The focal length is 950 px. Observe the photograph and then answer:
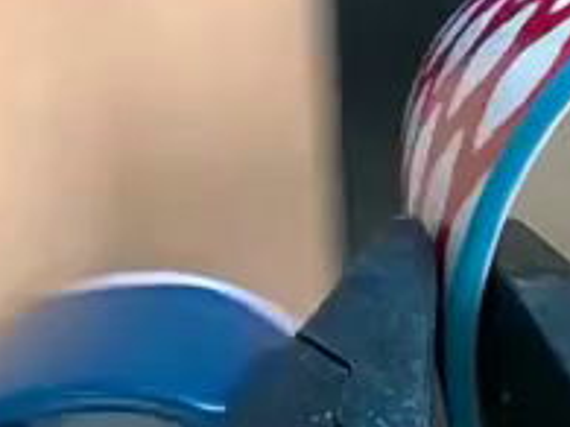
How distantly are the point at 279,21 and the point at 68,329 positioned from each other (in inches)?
3.36

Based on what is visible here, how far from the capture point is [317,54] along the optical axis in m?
0.238

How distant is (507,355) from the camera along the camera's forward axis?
0.086 m

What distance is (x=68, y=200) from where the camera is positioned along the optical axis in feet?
0.764

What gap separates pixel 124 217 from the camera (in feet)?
0.772

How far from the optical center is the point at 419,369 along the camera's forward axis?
0.236 ft

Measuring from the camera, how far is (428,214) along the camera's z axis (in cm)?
10.8

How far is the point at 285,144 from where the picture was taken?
23.7cm

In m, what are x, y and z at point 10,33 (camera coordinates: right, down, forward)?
(-0.063, -0.042, 0.225)

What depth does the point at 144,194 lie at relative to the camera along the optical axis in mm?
235

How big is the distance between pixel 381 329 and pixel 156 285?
6.30 inches

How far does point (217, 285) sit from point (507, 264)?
152 millimetres

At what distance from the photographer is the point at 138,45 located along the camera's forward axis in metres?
0.227

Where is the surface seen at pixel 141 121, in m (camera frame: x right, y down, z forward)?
(-0.034, -0.022, 0.232)

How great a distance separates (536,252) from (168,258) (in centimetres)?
15.4

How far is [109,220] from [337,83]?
0.068 metres

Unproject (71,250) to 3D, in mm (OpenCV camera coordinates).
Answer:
(-50, 8, 235)

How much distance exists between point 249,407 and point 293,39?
0.173 m
